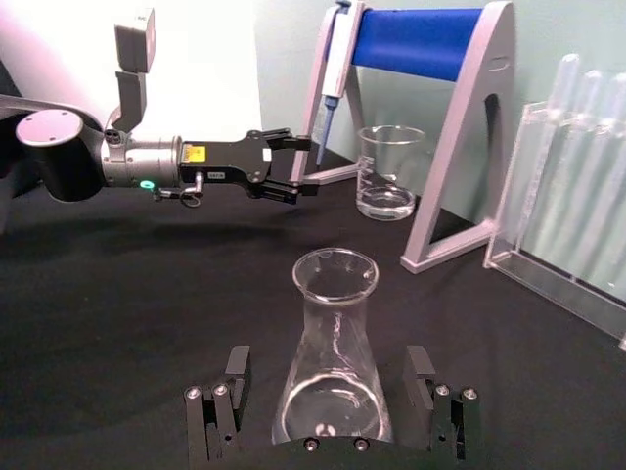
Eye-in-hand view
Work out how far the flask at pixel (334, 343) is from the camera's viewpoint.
In camera coordinates, the flask at pixel (334, 343) has a depth of 19.9 cm.
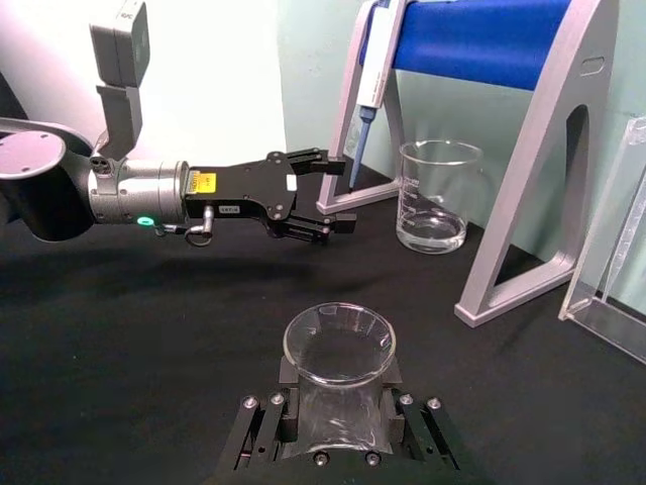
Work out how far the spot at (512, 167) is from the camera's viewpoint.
In camera coordinates, the spot at (512, 167) has a depth of 32.1 cm.
